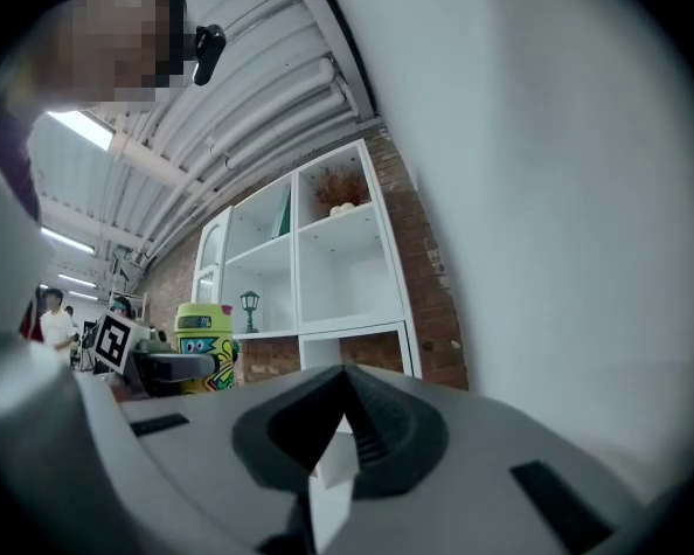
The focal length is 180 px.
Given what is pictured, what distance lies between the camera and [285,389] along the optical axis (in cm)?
7.4

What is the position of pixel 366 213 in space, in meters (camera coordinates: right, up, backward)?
(0.059, 0.193, -0.510)

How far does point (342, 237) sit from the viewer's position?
0.630 m

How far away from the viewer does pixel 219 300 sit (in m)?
0.636

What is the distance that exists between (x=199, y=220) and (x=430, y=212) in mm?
2357

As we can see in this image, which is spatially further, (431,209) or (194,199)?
(194,199)

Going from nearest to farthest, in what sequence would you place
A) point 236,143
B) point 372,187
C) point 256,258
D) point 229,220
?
point 372,187
point 256,258
point 229,220
point 236,143

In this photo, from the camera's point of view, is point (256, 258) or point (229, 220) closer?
point (256, 258)

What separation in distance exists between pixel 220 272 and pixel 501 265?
93.9 centimetres

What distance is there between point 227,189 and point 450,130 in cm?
174.5

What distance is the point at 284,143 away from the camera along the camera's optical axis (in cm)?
107.1

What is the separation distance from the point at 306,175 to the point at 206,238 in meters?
0.683

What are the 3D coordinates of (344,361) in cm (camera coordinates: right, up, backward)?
(-1.1, -36.5, -72.0)

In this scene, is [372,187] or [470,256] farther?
[372,187]

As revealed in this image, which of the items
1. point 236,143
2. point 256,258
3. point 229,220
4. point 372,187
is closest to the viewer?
point 372,187

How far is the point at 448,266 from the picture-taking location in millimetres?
627

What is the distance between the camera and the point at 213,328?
191mm

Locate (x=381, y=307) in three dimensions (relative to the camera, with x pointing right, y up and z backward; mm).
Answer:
(127, -112, -637)

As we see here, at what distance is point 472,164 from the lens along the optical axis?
27.6 centimetres

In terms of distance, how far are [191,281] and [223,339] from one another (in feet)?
6.068

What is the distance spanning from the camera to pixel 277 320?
31.66 inches

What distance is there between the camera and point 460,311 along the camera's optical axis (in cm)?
56.2

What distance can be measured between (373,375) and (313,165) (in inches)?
29.86
